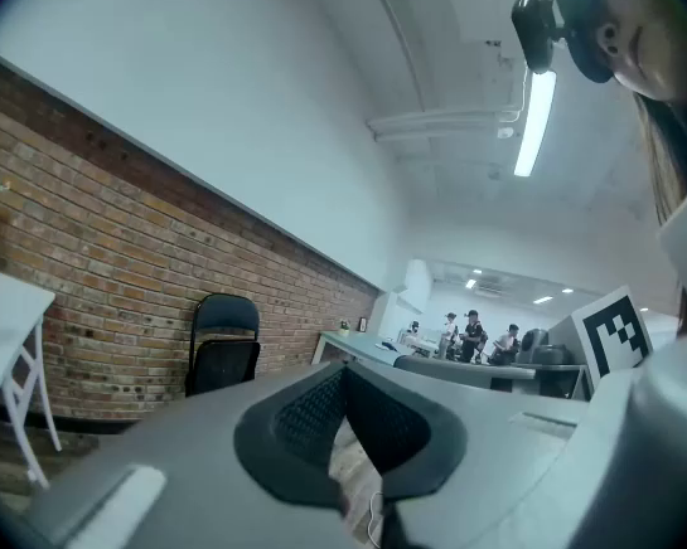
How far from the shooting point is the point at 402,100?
1.408 meters

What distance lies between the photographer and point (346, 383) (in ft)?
0.326

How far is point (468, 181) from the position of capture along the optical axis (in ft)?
7.681

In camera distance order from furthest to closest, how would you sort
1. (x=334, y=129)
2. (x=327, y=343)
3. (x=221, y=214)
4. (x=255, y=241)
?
(x=327, y=343)
(x=334, y=129)
(x=255, y=241)
(x=221, y=214)

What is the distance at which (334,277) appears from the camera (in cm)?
190.7

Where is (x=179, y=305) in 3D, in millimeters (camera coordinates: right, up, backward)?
(-836, -161, -789)

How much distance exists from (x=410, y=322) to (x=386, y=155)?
4948 millimetres

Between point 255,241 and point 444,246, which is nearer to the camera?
point 255,241

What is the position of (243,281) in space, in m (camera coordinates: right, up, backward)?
(-0.613, -0.044, -1.092)

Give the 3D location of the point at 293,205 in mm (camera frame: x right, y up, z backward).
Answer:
(-312, 425, -1113)

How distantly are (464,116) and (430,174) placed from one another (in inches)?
54.27

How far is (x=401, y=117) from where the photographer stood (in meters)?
1.337

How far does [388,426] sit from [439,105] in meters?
2.273

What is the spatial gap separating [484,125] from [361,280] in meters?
2.086

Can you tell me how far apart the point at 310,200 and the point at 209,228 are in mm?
655

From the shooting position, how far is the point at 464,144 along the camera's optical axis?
1.635 m

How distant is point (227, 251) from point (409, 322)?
5557 millimetres

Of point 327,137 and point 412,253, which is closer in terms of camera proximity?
point 327,137

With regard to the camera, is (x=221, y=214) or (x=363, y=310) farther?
(x=363, y=310)

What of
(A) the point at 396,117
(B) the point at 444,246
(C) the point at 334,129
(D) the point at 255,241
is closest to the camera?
(D) the point at 255,241

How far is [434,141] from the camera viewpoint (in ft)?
5.863

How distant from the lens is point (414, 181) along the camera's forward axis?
2.709 meters

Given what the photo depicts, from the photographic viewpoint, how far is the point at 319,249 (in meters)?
1.412
